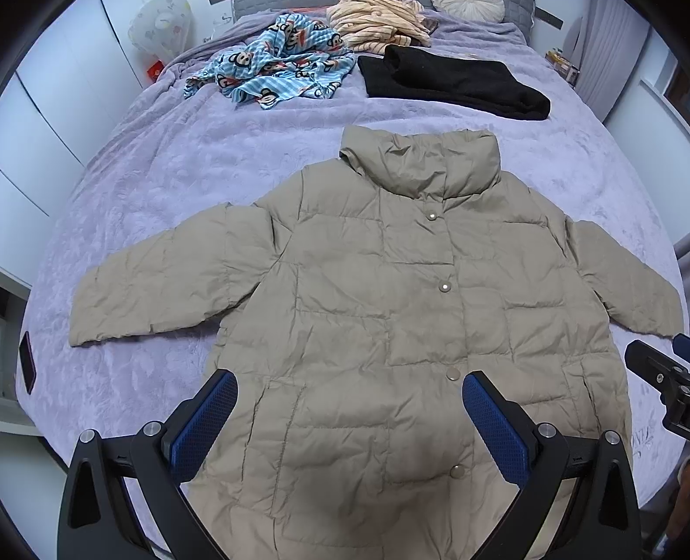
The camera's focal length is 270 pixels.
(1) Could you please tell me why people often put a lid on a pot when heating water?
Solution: A lid keeps heat and steam in, so the water boils sooner and less energy is used.
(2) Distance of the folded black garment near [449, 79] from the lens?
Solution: about 46.3cm
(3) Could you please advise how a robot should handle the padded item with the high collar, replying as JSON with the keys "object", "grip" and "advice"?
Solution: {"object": "beige quilted jacket", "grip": "gentle pinch on the fabric edges", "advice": "Fold the sleeves inward first, then fold the body slowly, and avoid pulling on the snaps."}
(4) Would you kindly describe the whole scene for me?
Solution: A beige quilted jacket is spread out on a bed with a pale purple cover, its sleeves stretched to either side. Behind it lie a blue patterned fabric, a light-coloured striped one and a folded black one. Black grippers with blue pads reach in from the bottom of the view, and part of another black device shows at the right edge.
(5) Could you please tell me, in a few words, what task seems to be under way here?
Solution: Probably folding clothes on a bed.
